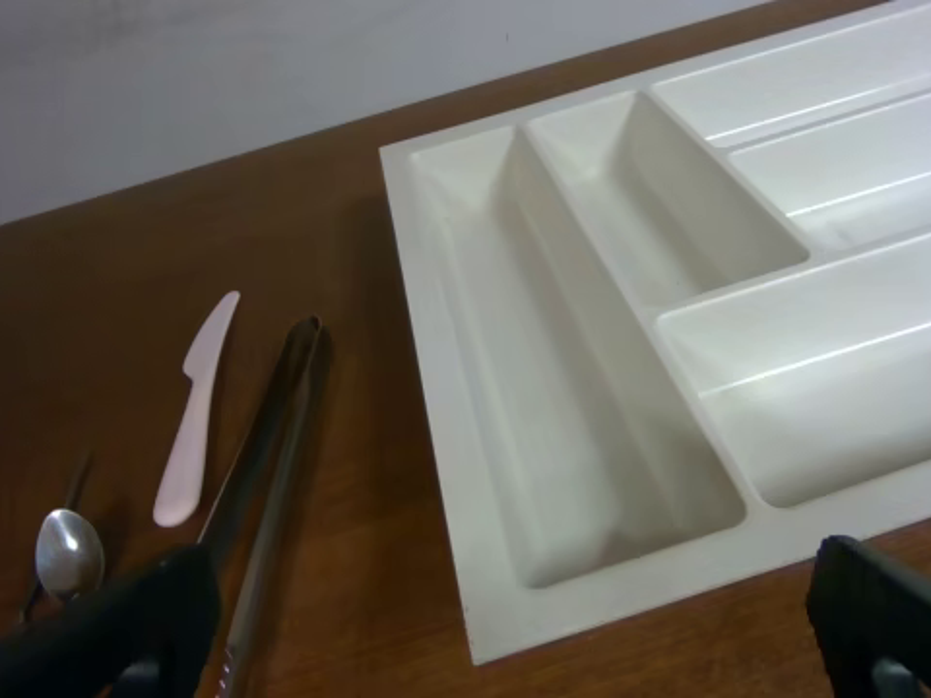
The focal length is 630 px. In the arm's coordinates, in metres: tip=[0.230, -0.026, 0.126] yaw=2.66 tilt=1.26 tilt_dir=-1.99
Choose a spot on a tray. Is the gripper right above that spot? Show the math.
Tray: at (846, 355)
Spot straight below the gripper: below the picture
Offset right in the picture ≈ 0.126 m
Offset up in the picture ≈ 0.157 m
Picture right, in the arm's axes = (cos(yaw), sin(yaw)) = (cos(2.66), sin(2.66)) = (-0.886, 0.463)
Picture up, in the arm's axes = (-sin(yaw), cos(yaw)) = (-0.463, -0.886)
Move = offset right · picture right + offset up · picture up = 0.126 · (-0.886, 0.463) + 0.157 · (-0.463, -0.886) = (-0.184, -0.081) m
New position = tip + move = (0.230, -0.026) + (-0.184, -0.081) = (0.046, -0.107) m
Distance to move = √((-0.184)² + (-0.081)²) = 0.201 m
Lined up (within 0.02 m)? 0.201 ≥ 0.02, so no
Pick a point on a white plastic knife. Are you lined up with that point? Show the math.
White plastic knife: at (177, 497)
Spot straight below the gripper: below the picture
Offset right in the picture ≈ -0.185 m
Offset up in the picture ≈ 0.114 m
Picture right, in the arm's axes = (cos(yaw), sin(yaw)) = (cos(2.66), sin(2.66)) = (-0.886, 0.463)
Picture up, in the arm's axes = (-sin(yaw), cos(yaw)) = (-0.463, -0.886)
Move = offset right · picture right + offset up · picture up = -0.185 · (-0.886, 0.463) + 0.114 · (-0.463, -0.886) = (0.111, -0.187) m
New position = tip + move = (0.230, -0.026) + (0.111, -0.187) = (0.341, -0.213) m
Distance to move = √(0.111² + (-0.187)²) = 0.217 m
Lined up (within 0.02 m)? 0.217 ≥ 0.02, so no
